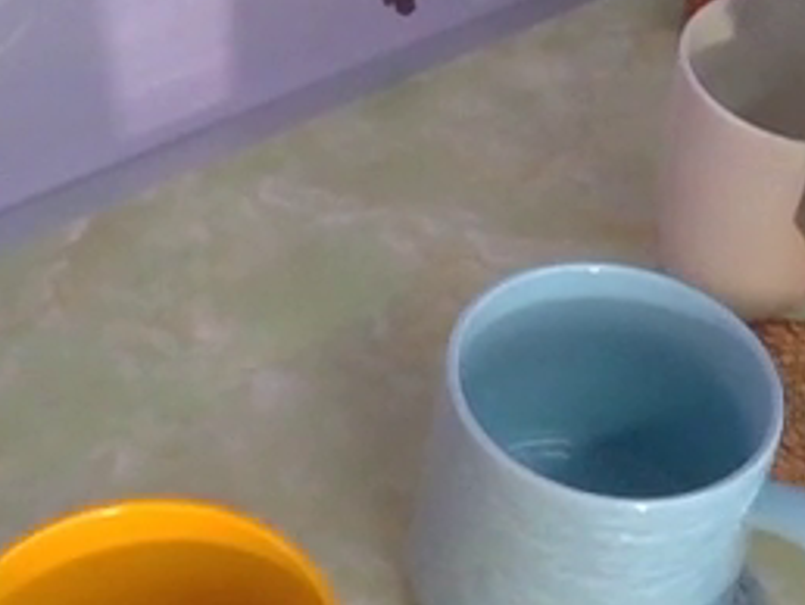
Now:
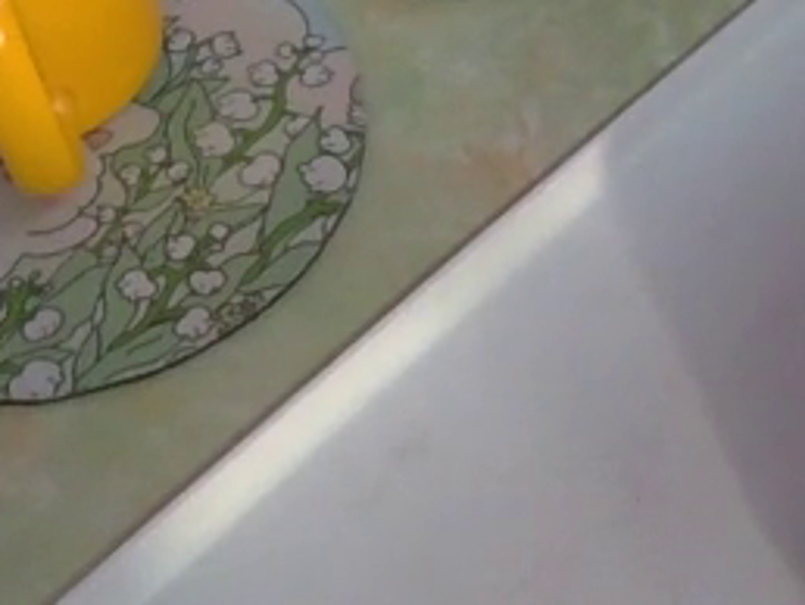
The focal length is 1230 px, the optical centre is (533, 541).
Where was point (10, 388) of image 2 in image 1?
out of view
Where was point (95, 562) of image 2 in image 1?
out of view
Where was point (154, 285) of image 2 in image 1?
out of view
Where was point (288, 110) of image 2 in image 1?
out of view
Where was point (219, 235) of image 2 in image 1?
out of view
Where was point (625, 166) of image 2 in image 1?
out of view
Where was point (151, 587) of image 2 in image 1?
out of view
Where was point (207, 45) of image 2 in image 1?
out of view
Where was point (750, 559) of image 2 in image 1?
out of view
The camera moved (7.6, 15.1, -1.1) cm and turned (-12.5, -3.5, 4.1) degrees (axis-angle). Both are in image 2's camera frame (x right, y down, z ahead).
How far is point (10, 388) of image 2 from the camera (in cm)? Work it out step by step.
In image 1: out of view, so can't triangulate
Depth ≈ 30.2 cm
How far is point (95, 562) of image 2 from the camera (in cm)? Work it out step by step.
In image 1: out of view, so can't triangulate
Depth ≈ 28.5 cm
